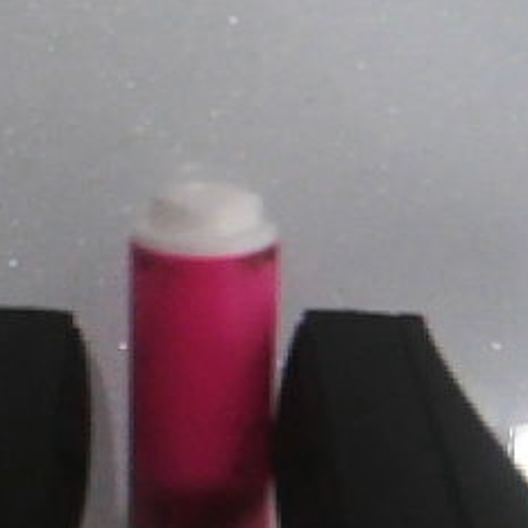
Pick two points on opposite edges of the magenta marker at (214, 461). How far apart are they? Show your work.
True size ≈ 1.5 cm
Edge pixels: (130, 461), (270, 461)
Size in the image = 270 − 130 = 140 px
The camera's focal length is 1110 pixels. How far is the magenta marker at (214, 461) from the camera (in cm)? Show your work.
Distance from the camera = focal length × true size / size in the image = 1110 × 1.5 / 140 = 11.9 cm
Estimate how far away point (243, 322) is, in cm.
11.1
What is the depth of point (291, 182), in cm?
12.4
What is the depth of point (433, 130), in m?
0.124
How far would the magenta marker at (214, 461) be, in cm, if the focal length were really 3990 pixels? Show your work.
Distance from the camera = focal length × true size / size in the image = 3990 × 1.5 / 140 = 42.8 cm
